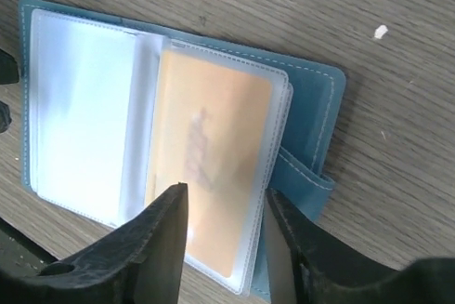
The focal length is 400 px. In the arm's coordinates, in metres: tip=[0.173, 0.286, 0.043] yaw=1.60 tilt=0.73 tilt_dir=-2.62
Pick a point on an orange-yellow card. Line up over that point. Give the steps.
Orange-yellow card: pixel (214, 141)
Going straight down, the gripper lands at: (232, 188)
Offset right in the image ≈ -0.008 m
Offset up in the image ≈ 0.018 m
Image right, in the arm's axes = (cos(yaw), sin(yaw)) = (cos(1.60), sin(1.60)) = (-0.029, 1.000)
Image up, in the arm's axes = (-sin(yaw), cos(yaw)) = (-1.000, -0.029)
Move = offset right × image right + offset up × image up = -0.008 × (-0.029, 1.000) + 0.018 × (-1.000, -0.029) = (-0.018, -0.009) m
New position = tip + move = (0.173, 0.286) + (-0.018, -0.009) = (0.155, 0.277) m
Distance to move = √((-0.018)² + (-0.009)²) = 0.02012 m
Already lined up (within 0.02 m)? 0.02012 ≥ 0.02, so no
